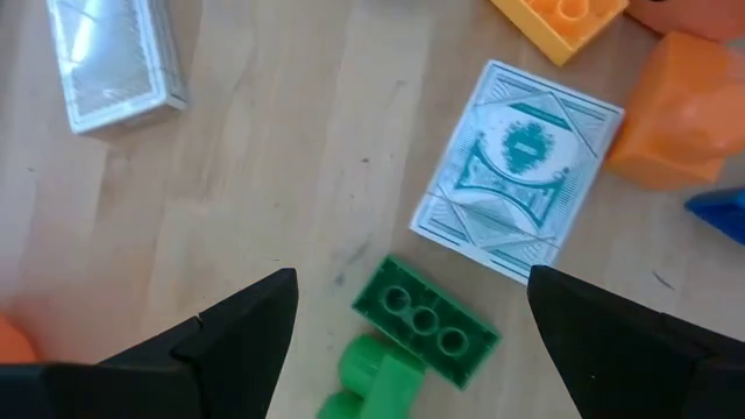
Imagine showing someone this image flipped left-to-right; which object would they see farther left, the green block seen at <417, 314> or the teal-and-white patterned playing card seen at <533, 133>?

the teal-and-white patterned playing card

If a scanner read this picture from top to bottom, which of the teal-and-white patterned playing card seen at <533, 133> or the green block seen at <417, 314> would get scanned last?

the green block

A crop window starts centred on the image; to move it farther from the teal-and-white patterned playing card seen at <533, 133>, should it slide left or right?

left

